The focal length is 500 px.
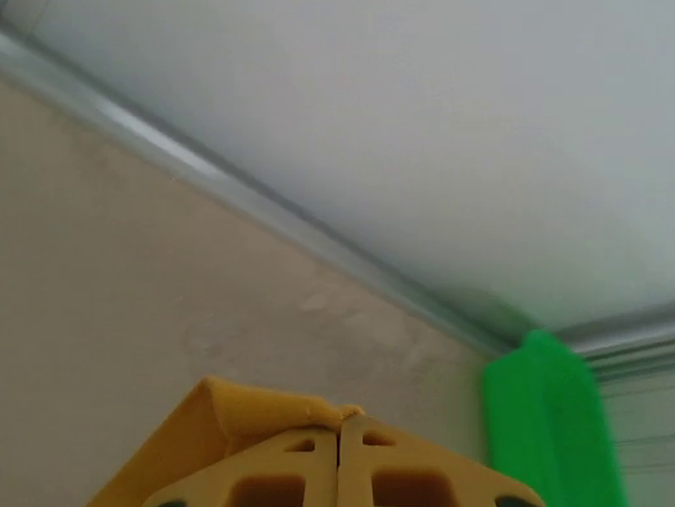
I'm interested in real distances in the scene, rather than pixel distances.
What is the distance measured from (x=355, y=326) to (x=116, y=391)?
29.5 centimetres

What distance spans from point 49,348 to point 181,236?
0.152 metres

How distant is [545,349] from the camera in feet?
2.532

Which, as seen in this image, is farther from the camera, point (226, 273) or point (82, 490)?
point (226, 273)

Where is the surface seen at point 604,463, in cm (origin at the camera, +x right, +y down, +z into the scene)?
(42.2, 33.2, 78.5)

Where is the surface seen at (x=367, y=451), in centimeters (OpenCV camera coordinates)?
(0.5, 3.0, 7.6)

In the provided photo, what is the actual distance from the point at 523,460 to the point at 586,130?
0.418 metres

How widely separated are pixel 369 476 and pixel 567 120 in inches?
20.70

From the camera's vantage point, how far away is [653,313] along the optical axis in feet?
2.758

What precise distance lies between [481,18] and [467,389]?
0.506 metres

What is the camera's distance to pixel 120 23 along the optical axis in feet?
1.492

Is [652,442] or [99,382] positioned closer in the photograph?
[99,382]

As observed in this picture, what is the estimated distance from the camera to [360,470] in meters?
0.071

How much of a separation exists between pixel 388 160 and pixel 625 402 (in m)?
0.599

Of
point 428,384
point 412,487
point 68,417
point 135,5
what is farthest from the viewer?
point 428,384

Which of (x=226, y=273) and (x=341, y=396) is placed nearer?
(x=226, y=273)

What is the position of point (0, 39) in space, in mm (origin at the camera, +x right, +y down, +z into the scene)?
(-274, -174, 401)

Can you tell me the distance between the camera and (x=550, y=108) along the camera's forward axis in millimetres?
502

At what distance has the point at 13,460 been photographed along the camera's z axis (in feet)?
0.991

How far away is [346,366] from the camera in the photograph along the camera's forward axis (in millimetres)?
557

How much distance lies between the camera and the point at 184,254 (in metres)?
0.451

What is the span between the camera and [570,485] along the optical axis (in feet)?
2.630

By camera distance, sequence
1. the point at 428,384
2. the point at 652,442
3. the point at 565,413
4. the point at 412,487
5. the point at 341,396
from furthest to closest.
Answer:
the point at 565,413
the point at 652,442
the point at 428,384
the point at 341,396
the point at 412,487
